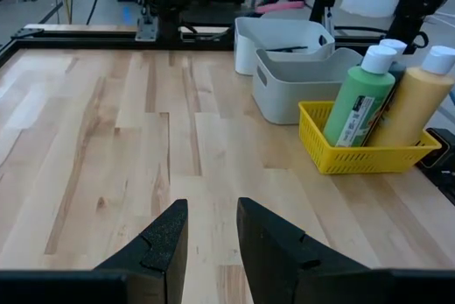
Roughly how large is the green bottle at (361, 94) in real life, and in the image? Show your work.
Real span ~ 12.2 cm
Edge pixels: (335, 146), (387, 47)
Apparent span = sqrt((387 - 335)**2 + (146 - 47)**2) = 112 px
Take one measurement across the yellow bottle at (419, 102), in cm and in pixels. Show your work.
Real span ~ 4.9 cm
Edge pixels: (398, 89), (434, 112)
Apparent span = sqrt((434 - 398)**2 + (112 - 89)**2) = 43 px
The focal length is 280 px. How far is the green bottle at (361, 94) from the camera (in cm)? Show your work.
Distance from the camera = focal length * real span / apparent span = 280 * 12.2 / 112 = 30.5 cm
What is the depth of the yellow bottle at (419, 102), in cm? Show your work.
Distance from the camera = focal length * real span / apparent span = 280 * 4.9 / 43 = 31.9 cm
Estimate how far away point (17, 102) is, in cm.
51.0
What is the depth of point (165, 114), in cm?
49.6
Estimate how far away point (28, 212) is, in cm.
33.2
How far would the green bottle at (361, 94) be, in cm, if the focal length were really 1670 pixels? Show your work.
Distance from the camera = focal length * real span / apparent span = 1670 * 12.2 / 112 = 181.9 cm
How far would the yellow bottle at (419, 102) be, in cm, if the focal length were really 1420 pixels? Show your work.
Distance from the camera = focal length * real span / apparent span = 1420 * 4.9 / 43 = 161.8 cm
